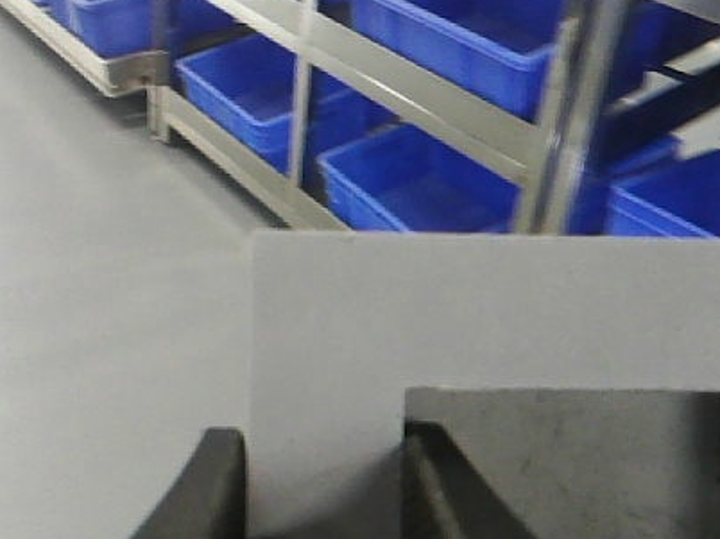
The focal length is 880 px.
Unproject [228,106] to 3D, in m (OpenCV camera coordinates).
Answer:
(-0.319, -0.396, 2.122)

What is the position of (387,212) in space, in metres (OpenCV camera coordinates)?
(0.060, -0.124, 1.911)

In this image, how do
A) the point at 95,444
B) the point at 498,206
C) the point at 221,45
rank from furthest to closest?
1. the point at 221,45
2. the point at 498,206
3. the point at 95,444

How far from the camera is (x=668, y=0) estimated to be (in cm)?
111.6

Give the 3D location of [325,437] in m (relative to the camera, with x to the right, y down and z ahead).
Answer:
(-0.005, 0.024, 0.125)

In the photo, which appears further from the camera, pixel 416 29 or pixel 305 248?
pixel 416 29

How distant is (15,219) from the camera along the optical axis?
2026mm

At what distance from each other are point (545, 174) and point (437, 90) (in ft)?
0.933

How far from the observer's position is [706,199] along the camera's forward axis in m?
1.499

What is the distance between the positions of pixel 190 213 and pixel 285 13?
1.821 ft

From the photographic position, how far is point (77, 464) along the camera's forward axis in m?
1.423

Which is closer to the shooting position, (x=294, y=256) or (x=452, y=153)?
(x=294, y=256)

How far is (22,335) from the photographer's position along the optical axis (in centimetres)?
168.1

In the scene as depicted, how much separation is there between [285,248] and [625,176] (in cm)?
133.5

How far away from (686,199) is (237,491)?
1460 millimetres

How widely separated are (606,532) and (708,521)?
2.2 cm

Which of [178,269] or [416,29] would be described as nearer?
[416,29]

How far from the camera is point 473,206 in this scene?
193.3cm

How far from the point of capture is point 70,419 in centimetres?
150.6

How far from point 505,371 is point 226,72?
230.1 centimetres

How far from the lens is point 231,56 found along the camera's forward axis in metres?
2.332

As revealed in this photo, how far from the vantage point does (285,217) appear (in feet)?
6.660

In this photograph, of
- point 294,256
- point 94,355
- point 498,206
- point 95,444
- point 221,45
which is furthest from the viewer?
point 221,45
